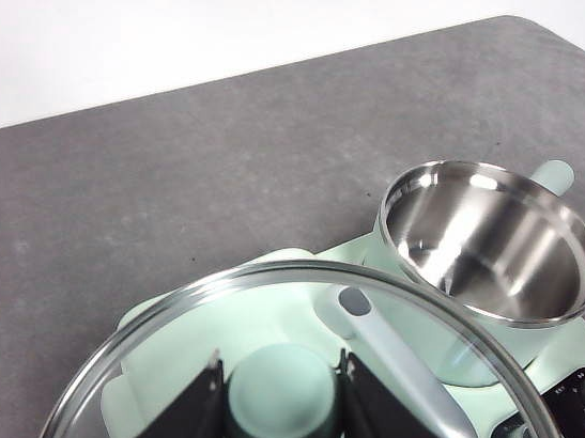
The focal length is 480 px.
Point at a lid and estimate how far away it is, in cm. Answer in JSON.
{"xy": [288, 328], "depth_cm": 34.3}
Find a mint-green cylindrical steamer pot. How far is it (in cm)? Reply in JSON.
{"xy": [478, 232], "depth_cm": 42.0}
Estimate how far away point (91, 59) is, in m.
0.585
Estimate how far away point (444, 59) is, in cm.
80.2
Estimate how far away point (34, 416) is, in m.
0.373
